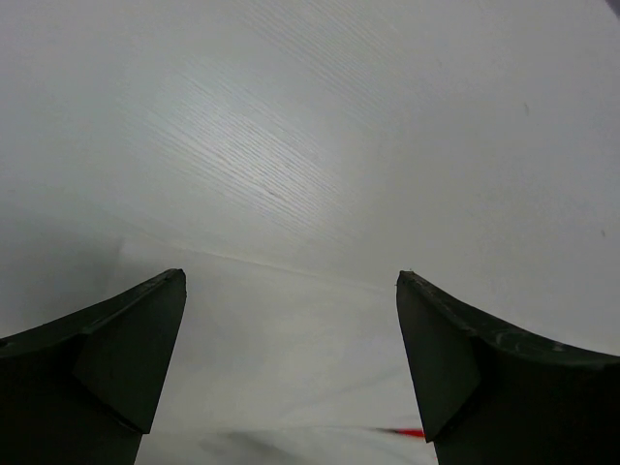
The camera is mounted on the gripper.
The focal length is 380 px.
Operator: How far does the surface at (x=86, y=34) lie from the point of view of this shot? Report lengths in centimetres. Just the number.
Robot: 27.5
Operator: Are the camera and the surface at (x=138, y=191) separated by more than 10 centimeters?
Robot: Yes.
Operator: Can you tell how far the surface at (x=349, y=323) is from the camera? Report lengths in centimetres. Just the number.
Robot: 37.0
Operator: How long would a straight line from the surface at (x=577, y=169) to the surface at (x=138, y=191) be? Report lengths in centimetres. Just the number.
Robot: 49.1
Operator: Given 60 centimeters, is the surface at (x=343, y=119) nearer the camera than that?
Robot: Yes.
Operator: What depth does the camera see the surface at (x=577, y=169) at? Report lengths in centimetres. Just the number.
Robot: 45.5
Operator: How far is the surface at (x=100, y=30) from me, looking through this camera? Report lengths in centimetres. Just the number.
Robot: 27.8
